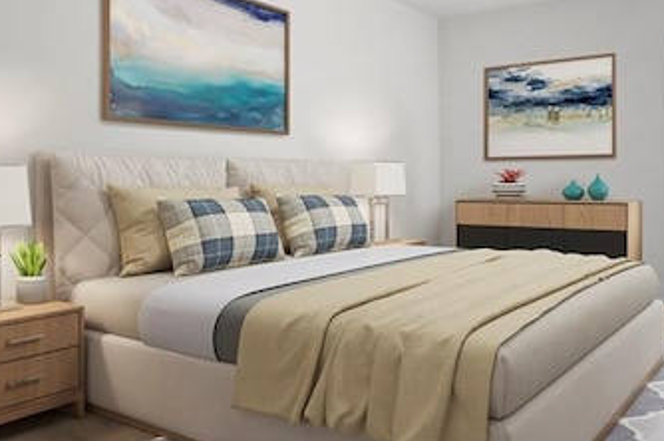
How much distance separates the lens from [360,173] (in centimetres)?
493

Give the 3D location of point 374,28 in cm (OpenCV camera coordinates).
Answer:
(39, -171, 554)

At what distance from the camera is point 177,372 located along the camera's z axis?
2.72 metres

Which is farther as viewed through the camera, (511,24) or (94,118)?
(511,24)

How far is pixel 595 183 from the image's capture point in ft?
16.9

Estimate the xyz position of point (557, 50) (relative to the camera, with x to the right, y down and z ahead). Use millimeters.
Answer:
(2098, -1584, 5538)

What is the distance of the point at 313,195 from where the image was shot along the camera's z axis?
411 cm

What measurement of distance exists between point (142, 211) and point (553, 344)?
221 centimetres

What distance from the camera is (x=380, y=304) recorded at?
91.4 inches

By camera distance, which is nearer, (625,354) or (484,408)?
(484,408)

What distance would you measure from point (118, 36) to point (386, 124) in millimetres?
2598

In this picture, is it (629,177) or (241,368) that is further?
(629,177)

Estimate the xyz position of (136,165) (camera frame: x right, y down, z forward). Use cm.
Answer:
(-104, -31, 366)

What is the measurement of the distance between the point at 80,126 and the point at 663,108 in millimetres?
4346

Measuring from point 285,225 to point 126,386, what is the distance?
133cm

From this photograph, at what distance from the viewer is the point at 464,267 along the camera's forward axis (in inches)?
124

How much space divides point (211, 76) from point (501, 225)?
111 inches

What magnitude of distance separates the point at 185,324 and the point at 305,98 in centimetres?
264

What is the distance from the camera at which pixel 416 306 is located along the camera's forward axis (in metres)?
2.26

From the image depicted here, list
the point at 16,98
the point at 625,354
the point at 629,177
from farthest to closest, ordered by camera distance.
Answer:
the point at 629,177
the point at 16,98
the point at 625,354

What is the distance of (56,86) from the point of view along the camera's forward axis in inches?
139

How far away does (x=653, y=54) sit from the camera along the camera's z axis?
195 inches

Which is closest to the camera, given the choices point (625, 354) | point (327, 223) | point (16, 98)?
point (625, 354)
